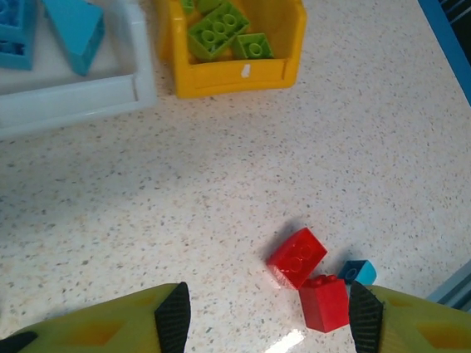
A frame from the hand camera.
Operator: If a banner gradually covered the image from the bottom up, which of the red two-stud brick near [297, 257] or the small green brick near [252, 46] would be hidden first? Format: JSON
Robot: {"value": "the red two-stud brick"}
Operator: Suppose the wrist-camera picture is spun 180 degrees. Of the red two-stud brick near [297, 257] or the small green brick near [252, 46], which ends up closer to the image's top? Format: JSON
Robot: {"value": "the red two-stud brick"}
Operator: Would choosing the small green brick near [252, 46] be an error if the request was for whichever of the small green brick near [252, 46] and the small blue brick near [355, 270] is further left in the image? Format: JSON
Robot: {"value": "no"}
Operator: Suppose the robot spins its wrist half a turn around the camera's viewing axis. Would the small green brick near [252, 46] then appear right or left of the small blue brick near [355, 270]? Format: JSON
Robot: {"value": "right"}
